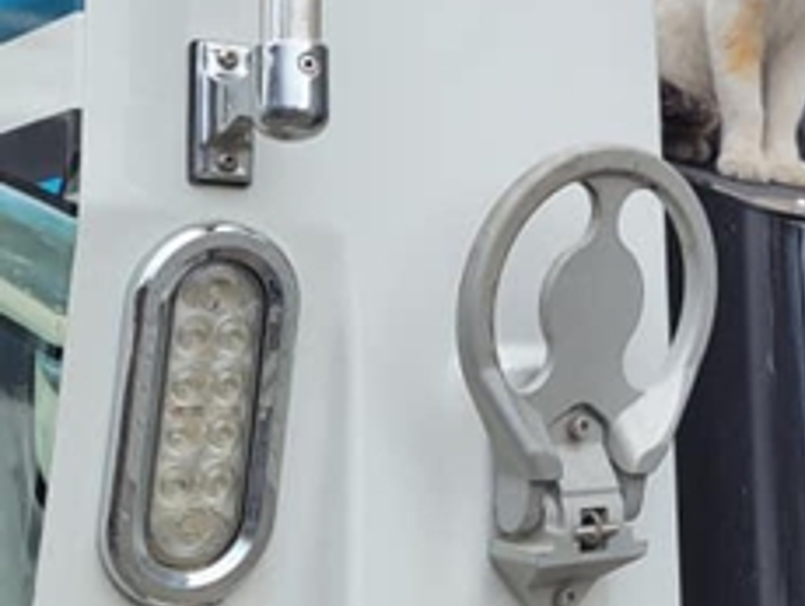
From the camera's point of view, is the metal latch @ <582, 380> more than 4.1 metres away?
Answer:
No
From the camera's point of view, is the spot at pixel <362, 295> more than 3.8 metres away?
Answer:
No
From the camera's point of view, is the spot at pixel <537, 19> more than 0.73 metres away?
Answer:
Yes
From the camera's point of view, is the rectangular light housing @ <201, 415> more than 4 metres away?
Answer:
No
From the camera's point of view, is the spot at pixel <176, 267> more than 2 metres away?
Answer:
No
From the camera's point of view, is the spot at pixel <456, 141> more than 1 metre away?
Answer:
Yes
